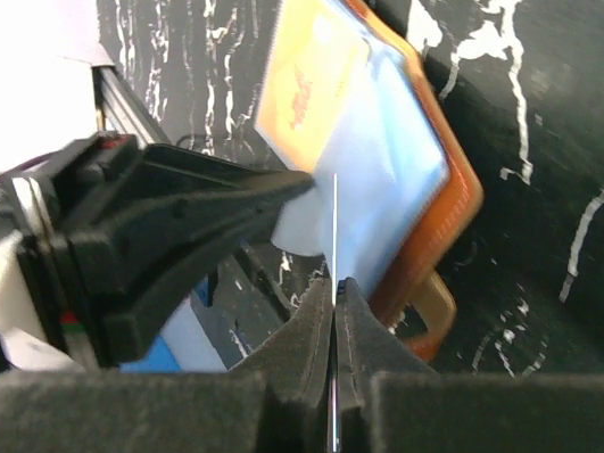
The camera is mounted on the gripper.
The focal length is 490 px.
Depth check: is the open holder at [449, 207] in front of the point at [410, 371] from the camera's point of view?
no
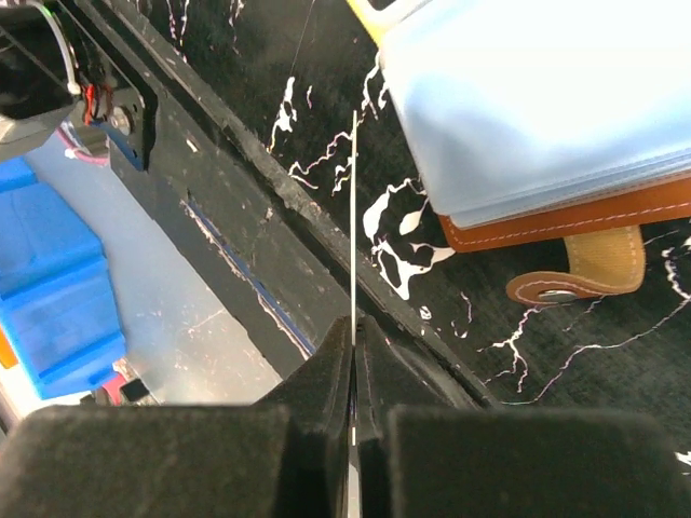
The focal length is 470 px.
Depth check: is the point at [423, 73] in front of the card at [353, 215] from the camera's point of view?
yes
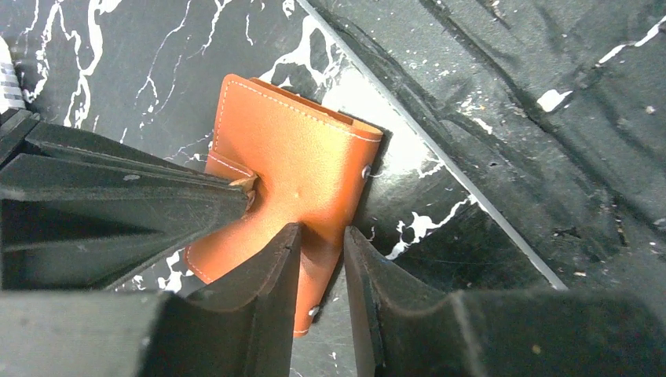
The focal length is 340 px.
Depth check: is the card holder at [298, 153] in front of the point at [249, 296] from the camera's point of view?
no
